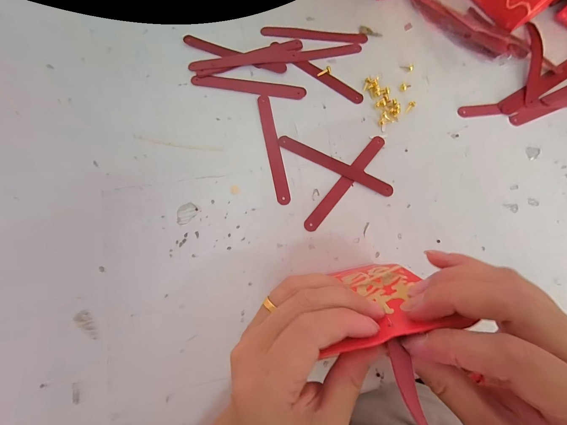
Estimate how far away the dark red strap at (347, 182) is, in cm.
25.3
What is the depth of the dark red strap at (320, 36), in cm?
30.0
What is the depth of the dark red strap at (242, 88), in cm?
28.1
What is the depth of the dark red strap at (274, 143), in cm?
26.3
